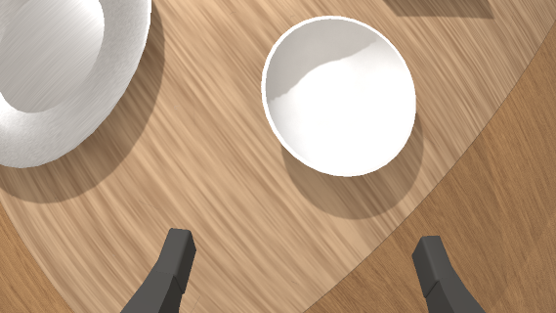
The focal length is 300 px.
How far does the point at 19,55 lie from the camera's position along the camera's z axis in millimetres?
205

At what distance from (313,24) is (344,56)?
4.2 centimetres

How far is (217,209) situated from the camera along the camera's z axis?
0.23 metres

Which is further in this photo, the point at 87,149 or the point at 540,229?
the point at 540,229

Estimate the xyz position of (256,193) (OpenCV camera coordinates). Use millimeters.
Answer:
(-17, 29, 241)

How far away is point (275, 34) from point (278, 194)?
0.447 ft

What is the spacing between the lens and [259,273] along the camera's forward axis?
0.780 ft

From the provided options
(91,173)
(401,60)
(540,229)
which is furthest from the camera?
(540,229)

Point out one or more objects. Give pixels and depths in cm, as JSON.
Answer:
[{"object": "bowl", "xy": [338, 96], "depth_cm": 25.2}, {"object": "plate", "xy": [55, 60], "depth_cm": 21.2}]

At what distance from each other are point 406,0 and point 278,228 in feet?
0.87

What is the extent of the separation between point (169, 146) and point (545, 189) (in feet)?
5.42

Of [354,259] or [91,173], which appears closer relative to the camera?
[91,173]

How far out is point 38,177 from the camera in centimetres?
20.9

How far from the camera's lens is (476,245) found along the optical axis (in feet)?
3.23

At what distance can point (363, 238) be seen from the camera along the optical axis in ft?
0.83

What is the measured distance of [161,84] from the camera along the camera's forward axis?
0.23m

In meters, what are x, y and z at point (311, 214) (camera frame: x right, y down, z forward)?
(0.027, 0.048, 0.247)

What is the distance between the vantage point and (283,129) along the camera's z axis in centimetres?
23.0
